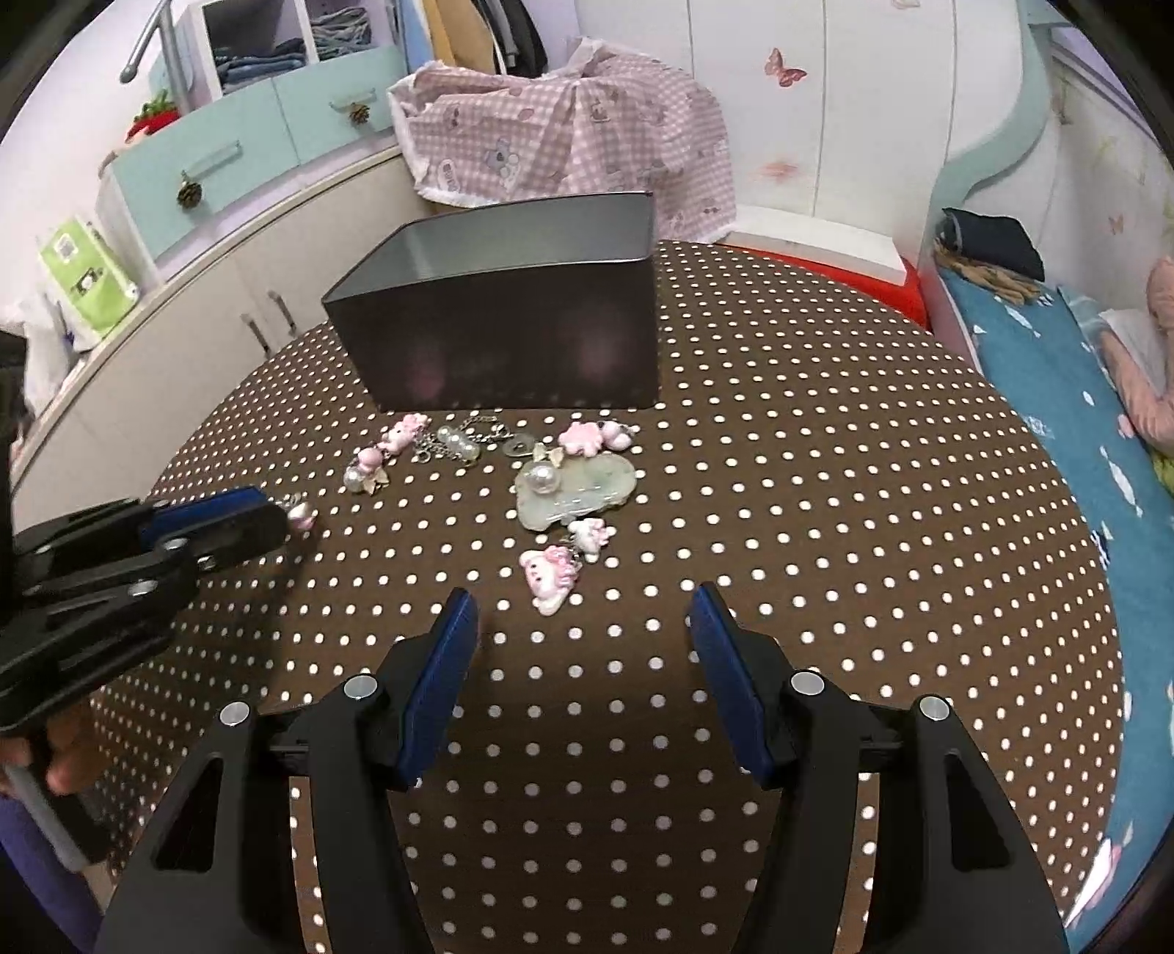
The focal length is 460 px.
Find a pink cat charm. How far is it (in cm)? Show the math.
Position in the image: (552, 571)
Endpoints: (543, 550), (561, 603)
Size in the image = sqrt((561 - 543)^2 + (603 - 550)^2) = 56 px
Actual size: about 1.8 cm
Distance = focal length * actual size / size in the image = 460 * 1.8 / 56 = 14.8 cm
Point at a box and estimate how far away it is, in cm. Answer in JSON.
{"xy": [515, 303], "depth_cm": 15.7}
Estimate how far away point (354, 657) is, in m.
0.136
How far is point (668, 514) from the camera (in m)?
0.156
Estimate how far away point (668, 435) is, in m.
0.179
